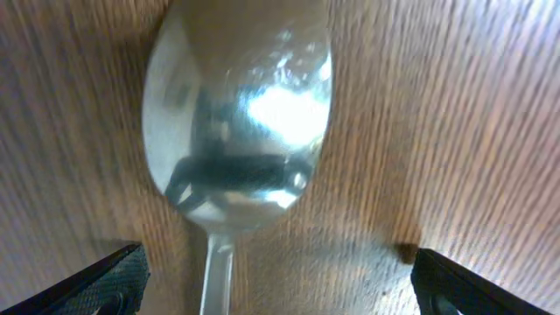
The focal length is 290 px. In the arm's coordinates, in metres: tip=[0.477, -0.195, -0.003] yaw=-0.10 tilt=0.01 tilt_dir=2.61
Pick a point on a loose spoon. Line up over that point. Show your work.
Loose spoon: at (236, 131)
Where the gripper would land: (276, 255)
Offset right in the picture ~ -0.010 m
Offset up in the picture ~ 0.047 m
Picture right, in the arm's axes = (cos(yaw), sin(yaw)) = (cos(-0.10), sin(-0.10)) = (0.995, -0.100)
Picture up, in the arm's axes = (-sin(yaw), cos(yaw)) = (0.100, 0.995)
Move = offset right * picture right + offset up * picture up = -0.010 * (0.995, -0.100) + 0.047 * (0.100, 0.995) = (-0.005, 0.048) m
Target = tip + move = (0.477, -0.195) + (-0.005, 0.048) = (0.472, -0.147) m
Distance to move = sqrt((-0.005)**2 + 0.048**2) = 0.048 m
Lined up before the move (within 0.02 m)? 0.048 >= 0.02, so no
